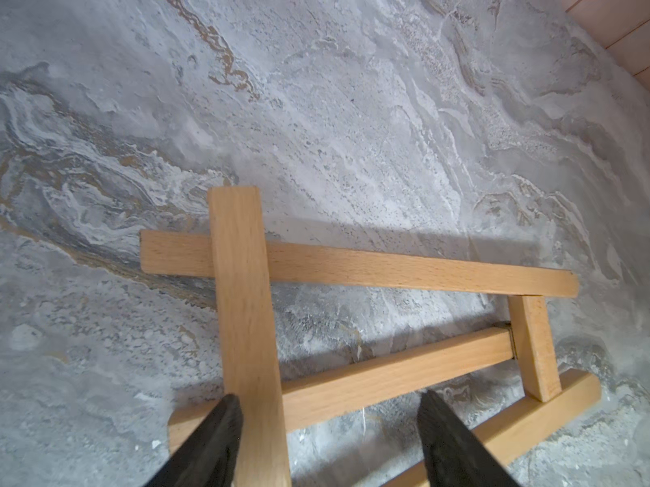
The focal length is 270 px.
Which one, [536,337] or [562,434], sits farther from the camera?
[562,434]

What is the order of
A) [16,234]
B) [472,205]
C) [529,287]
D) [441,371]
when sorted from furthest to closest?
[472,205] > [529,287] > [441,371] > [16,234]

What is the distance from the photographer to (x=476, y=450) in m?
0.065

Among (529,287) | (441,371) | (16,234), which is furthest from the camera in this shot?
(529,287)

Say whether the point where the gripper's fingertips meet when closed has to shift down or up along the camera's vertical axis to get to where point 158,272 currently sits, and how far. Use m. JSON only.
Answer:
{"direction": "up", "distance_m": 0.040}

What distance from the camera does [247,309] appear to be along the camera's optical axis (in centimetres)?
10.9

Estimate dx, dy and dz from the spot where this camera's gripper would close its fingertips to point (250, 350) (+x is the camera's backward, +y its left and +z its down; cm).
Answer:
(-1.2, 3.1, -1.3)

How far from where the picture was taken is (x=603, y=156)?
0.267 meters

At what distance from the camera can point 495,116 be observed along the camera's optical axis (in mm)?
223

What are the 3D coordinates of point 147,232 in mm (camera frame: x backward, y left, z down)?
(-117, 75, -4)

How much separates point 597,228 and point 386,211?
0.229 m

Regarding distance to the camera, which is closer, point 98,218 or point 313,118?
point 98,218

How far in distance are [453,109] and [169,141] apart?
7.75 inches

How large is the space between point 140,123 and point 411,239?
0.167 metres

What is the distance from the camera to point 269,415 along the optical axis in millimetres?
104

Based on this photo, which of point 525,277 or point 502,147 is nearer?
point 525,277

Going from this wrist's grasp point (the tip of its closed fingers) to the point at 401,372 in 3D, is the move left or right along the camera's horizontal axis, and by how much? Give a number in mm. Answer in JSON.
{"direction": "right", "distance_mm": 42}

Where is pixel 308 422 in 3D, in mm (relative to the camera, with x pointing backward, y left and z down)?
(-132, 8, 81)

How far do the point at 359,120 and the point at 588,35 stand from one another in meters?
0.298

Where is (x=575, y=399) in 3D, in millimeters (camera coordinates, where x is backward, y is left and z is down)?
(-188, -178, 103)

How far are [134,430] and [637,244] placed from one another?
1.452 feet

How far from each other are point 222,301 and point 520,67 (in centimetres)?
29.9

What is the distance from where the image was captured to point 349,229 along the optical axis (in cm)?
17.1

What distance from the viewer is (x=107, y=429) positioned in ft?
0.403

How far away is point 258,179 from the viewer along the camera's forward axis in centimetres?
15.6

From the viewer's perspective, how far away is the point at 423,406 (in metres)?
0.088

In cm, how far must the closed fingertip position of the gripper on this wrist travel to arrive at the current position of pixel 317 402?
4.6
